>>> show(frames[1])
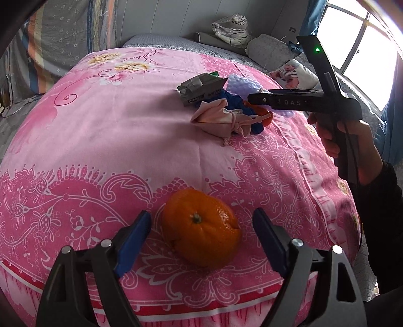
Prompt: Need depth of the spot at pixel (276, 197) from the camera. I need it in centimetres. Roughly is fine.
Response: 16cm.

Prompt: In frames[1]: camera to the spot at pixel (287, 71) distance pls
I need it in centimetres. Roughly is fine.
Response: 101cm.

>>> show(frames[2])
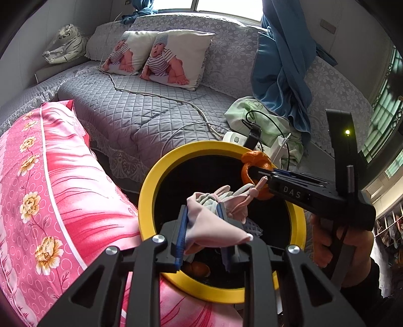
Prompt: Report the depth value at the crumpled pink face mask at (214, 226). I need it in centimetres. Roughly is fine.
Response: 8cm.

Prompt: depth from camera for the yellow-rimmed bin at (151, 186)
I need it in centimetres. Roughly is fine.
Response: 20cm.

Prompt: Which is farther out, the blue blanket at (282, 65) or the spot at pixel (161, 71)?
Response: The spot at pixel (161, 71).

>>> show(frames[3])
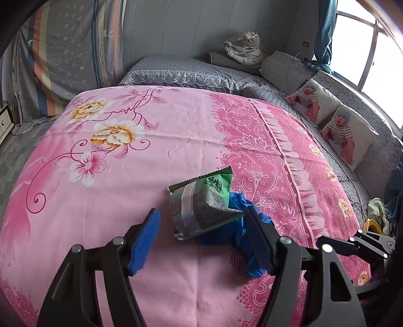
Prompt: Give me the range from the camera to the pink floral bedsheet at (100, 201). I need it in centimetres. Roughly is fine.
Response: 15cm.

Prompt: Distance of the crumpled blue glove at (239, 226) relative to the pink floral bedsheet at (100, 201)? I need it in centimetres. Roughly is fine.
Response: 16cm.

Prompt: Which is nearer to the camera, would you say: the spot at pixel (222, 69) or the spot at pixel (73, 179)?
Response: The spot at pixel (73, 179).

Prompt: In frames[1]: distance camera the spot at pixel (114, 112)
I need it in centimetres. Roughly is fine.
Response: 18cm.

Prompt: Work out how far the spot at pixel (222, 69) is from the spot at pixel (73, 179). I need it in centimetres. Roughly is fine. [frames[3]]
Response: 172cm.

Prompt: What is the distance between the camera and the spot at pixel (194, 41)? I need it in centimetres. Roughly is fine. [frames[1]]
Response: 138cm.

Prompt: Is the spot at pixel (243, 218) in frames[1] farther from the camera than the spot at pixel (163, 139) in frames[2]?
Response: Nope.

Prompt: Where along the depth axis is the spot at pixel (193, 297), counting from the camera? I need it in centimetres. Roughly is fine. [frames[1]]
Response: 9cm.

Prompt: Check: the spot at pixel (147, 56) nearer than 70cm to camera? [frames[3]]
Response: Nope.

